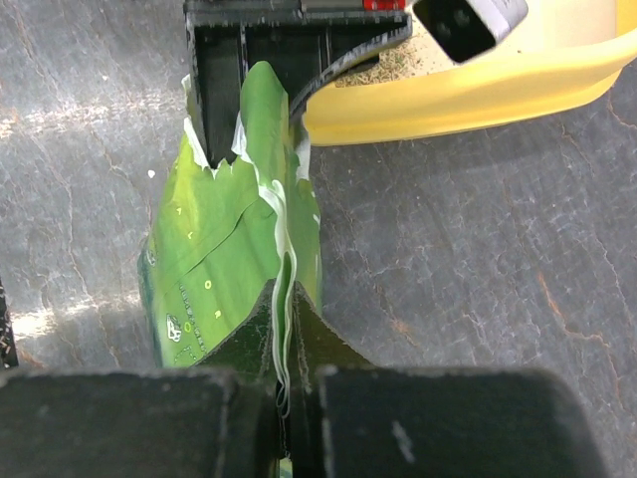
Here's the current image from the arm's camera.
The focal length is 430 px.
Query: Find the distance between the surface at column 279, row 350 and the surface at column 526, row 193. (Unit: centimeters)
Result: 46.2
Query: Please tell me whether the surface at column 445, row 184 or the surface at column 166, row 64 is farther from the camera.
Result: surface at column 445, row 184
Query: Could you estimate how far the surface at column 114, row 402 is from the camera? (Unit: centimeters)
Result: 3.1
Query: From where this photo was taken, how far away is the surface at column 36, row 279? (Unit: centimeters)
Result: 37.9
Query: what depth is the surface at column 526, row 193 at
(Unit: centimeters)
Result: 48.1
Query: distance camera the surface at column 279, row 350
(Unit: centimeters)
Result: 8.9
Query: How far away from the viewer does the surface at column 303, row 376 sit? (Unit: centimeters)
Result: 7.3
